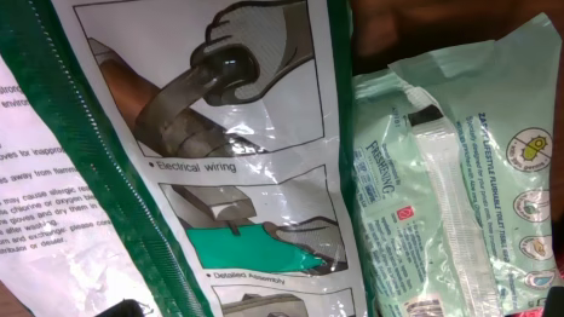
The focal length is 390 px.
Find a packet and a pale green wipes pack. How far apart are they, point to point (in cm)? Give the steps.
Packet: pixel (147, 185), depth ≈ 11.5 cm
Pale green wipes pack: pixel (482, 82), depth ≈ 10.8 cm
Gap in the image plane ≈ 10.0 cm
Depth gap = 11.5 - 10.8 = 0.7 cm
Distance = √(gap in the image plane² + depth gap²) = √(10.0² + 0.7²) = 10.0 cm
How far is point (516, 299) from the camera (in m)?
0.15
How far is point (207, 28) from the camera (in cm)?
8.7
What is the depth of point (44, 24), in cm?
8.8
